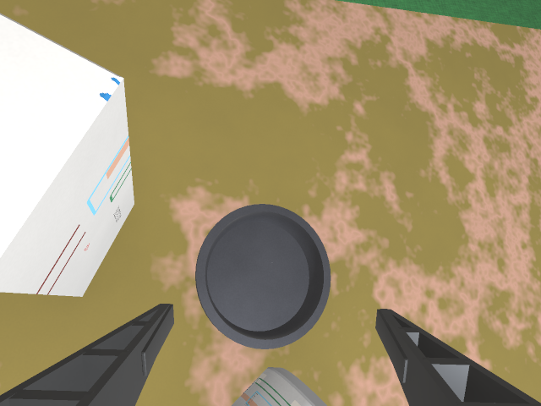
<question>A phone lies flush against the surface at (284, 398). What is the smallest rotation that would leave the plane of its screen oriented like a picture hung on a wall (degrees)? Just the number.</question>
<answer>31</answer>
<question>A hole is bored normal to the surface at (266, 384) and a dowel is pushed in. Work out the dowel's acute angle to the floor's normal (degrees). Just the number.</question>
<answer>81</answer>
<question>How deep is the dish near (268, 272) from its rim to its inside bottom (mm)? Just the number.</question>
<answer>13</answer>
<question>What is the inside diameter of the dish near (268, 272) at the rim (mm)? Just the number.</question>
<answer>68</answer>
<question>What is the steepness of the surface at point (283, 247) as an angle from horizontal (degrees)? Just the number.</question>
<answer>0</answer>
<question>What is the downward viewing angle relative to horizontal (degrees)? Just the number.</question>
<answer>65</answer>
